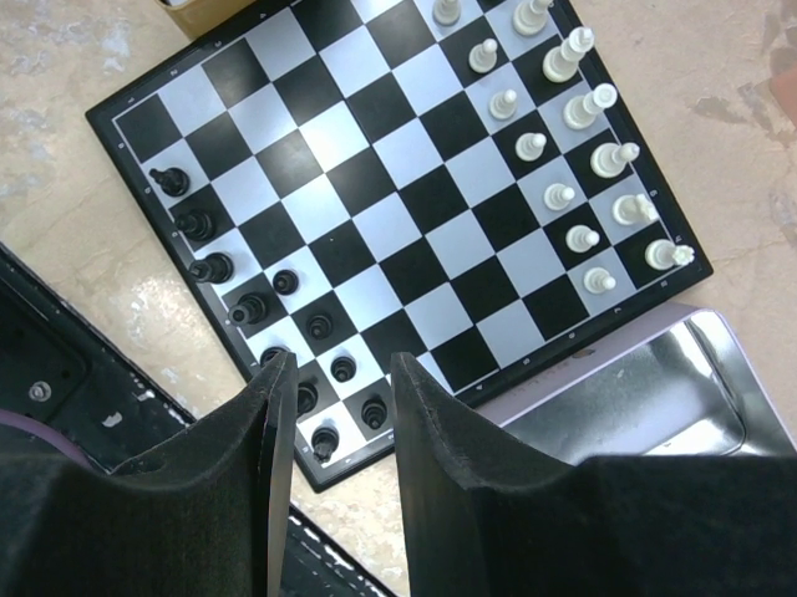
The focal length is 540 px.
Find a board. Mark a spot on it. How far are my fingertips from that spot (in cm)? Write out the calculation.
Where the fingertips would meet: at (342, 362), depth ≈ 15.0 cm
Board: at (366, 189), depth ≈ 32.7 cm
Forward = object depth - fingertip depth = 32.7 - 15.0 = 17.7 cm
Right of the fingertips ≈ 1.2 cm
Down from the fingertips ≈ -8.6 cm
Straight-line distance = sqrt(forward^2 + right^2 + down^2) = sqrt(17.7^2 + 1.2^2 + (-8.6)^2) = 19.7 cm
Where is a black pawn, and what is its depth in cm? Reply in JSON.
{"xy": [344, 367], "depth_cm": 33.1}
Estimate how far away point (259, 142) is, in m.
0.327
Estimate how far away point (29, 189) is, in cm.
35.2
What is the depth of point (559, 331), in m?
0.333
